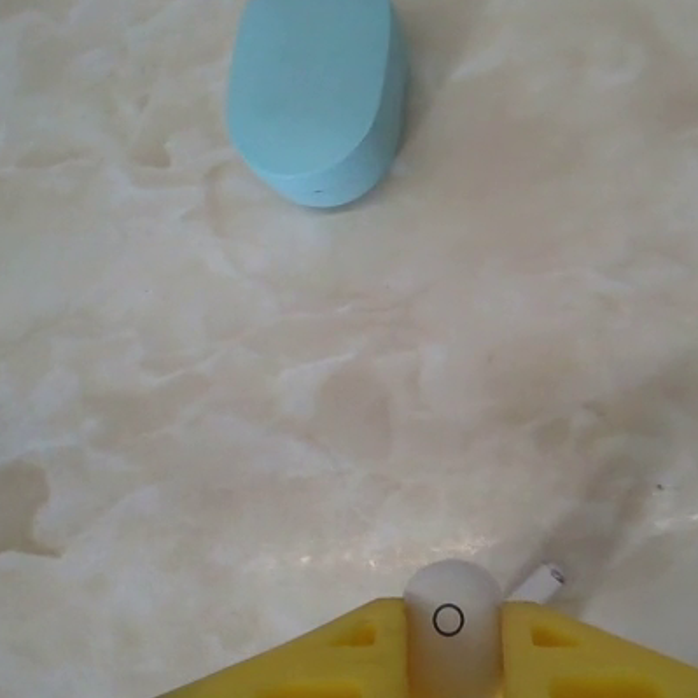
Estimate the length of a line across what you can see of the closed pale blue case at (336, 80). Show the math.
Actual span ≈ 4.3 cm
Endpoints: (228, 80), (406, 80)
Span in the image = 406 − 228 = 178 px
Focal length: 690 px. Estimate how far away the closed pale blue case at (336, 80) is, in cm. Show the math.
Depth = focal length × actual span / span in the image = 690 × 4.3 / 178 = 16.7 cm
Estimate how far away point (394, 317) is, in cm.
17.3
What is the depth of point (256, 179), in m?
0.188
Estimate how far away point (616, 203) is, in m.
0.167
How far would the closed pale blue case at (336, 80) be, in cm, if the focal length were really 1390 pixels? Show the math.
Depth = focal length × actual span / span in the image = 1390 × 4.3 / 178 = 33.6 cm
